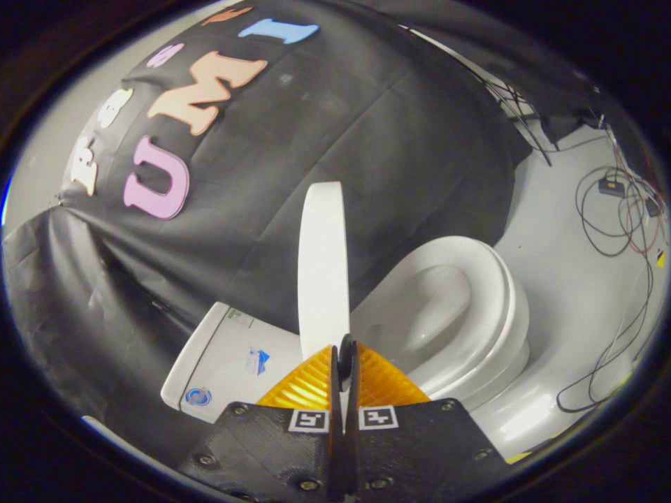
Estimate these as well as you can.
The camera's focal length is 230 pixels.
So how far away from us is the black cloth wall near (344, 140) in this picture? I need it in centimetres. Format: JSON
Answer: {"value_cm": 57.7}
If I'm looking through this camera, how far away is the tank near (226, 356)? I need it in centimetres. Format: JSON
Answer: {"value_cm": 37.1}
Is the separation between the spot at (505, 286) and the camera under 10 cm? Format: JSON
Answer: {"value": false}
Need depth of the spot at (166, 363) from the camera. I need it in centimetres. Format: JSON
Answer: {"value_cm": 51.1}
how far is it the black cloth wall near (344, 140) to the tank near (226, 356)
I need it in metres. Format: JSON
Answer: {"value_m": 0.676}
